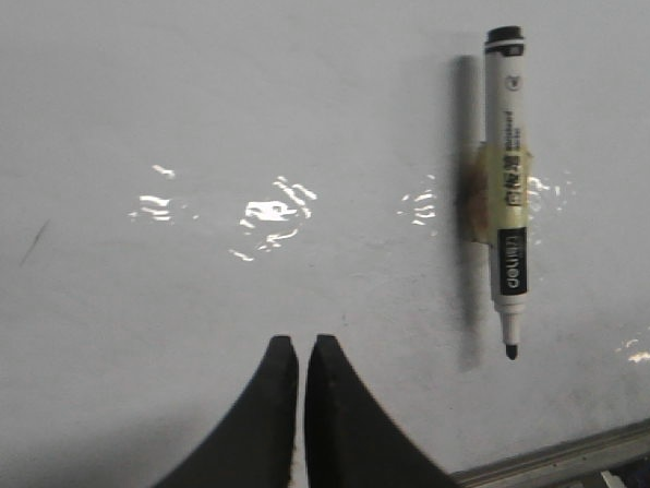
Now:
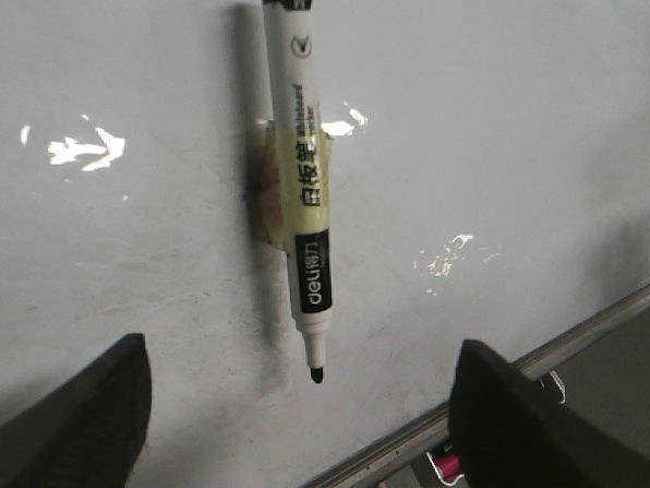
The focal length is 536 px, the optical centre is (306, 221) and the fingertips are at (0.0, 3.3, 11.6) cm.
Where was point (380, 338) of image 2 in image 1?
[569, 344]
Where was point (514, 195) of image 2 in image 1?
out of view
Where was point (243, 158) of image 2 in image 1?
[457, 173]
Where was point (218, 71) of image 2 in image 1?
[444, 106]
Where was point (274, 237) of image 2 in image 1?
[479, 234]
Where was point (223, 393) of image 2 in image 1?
[430, 360]
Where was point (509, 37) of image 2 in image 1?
out of view
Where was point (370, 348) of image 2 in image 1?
[559, 351]
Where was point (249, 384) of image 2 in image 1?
[451, 358]
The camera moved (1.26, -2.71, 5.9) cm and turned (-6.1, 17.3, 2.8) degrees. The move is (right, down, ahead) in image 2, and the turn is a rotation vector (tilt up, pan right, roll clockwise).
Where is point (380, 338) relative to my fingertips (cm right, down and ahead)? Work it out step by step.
Match in image 1: (569, 344)
Lens distortion: small
With the camera's turn undone = (569, 344) rotated by (6.1, -17.3, -2.8) degrees = (390, 269)
Disparity in y = 269 - 338 = -69 px
Pixels from centre = 269 - 221 = 48 px
Depth = (focal length * move down - pixels from centre * move ahead) / disparity = (536 * (-2.71) - 48 * 5.9) / (-69) = (-1452.56 - 283.2) / (-69) = -1735.76 / (-69) = 25.2 cm
Right of the camera = (x - centre x) * depth / focal length = (380 - 306) * 25.2 / 536 = 3.5 cm
Down from the camera = (y - centre y) * depth / focal length = (338 - 221) * 25.2 / 536 = 5.5 cm
From the fingertips = (right, down, depth) - fingertips = (3.5, 5.5, 25.2) - (0.0, 3.3, 11.6) = (3.5, 2.2, 13.6) cm
Would closing now pinch that exact spot? no
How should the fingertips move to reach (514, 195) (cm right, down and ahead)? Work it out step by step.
Match in image 1: out of view, so can't triangulate
Estimated depth: about 29.4 cm
Right of the camera = (x - centre x) * depth / focal length = (514 - 306) * 29.4 / 536 = 11.4 cm
Down from the camera = (y - centre y) * depth / focal length = (195 - 221) * 29.4 / 536 = -1.4 cm
From the fingertips = (right, down, depth) - fingertips = (11.4, -1.4, 29.4) - (0.0, 3.3, 11.6) = (11.4, -4.7, 17.8) cm
Would closing now pinch that exact spot? no
